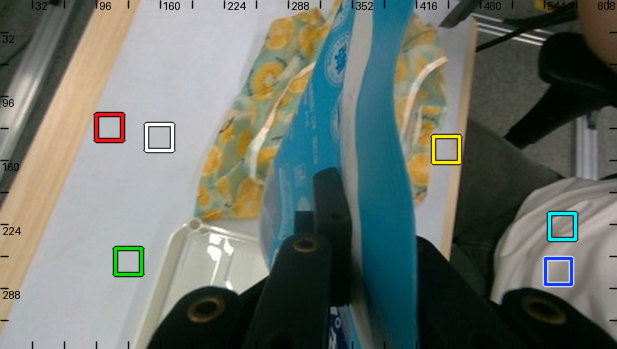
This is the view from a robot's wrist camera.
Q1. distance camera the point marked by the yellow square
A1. It's 46.1 cm away.

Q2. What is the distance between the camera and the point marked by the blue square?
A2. Its depth is about 41.4 cm.

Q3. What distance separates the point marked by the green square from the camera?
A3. The depth is 38.8 cm.

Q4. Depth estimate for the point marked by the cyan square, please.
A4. Close to 43.5 cm.

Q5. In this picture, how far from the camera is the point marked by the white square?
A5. Estimated at 42.3 cm.

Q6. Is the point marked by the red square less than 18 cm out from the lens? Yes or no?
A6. No

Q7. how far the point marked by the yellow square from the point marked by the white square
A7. They're about 40.4 cm apart.

